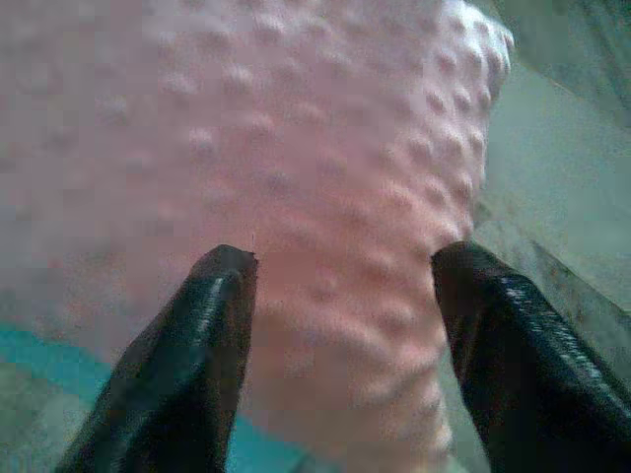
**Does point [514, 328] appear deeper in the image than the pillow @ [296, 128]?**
nope

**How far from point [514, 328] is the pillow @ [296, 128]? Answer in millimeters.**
around 102 millimeters

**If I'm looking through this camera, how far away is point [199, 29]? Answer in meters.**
around 0.141 meters

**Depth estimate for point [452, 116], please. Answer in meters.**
around 0.168 meters

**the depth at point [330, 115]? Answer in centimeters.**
around 14.8 centimeters

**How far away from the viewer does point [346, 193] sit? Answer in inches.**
around 5.5 inches

